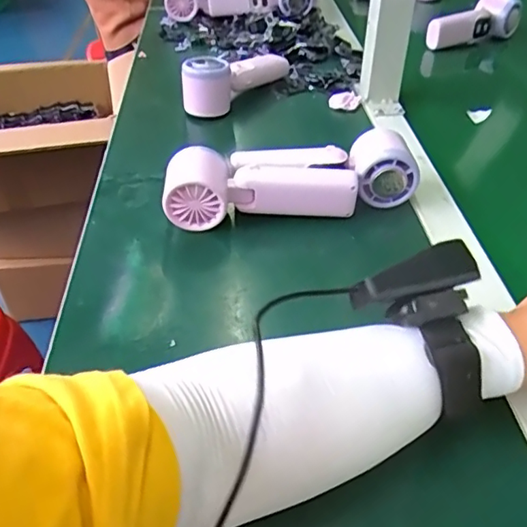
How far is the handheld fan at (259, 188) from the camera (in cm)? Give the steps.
Edge pixels: (163, 188), (358, 188)
Real span ≈ 17.4 cm
Span in the image = 358 − 163 = 195 px
Focal length ≈ 550 px
Distance = focal length × real span / span in the image = 550 × 17.4 / 195 = 49.1 cm
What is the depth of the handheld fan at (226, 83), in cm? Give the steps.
Edge pixels: (181, 75), (289, 72)
Real span ≈ 13.2 cm
Span in the image = √((289 − 181)² + (75 − 72)²) = 108 px
Distance = focal length × real span / span in the image = 550 × 13.2 / 108 = 67.2 cm
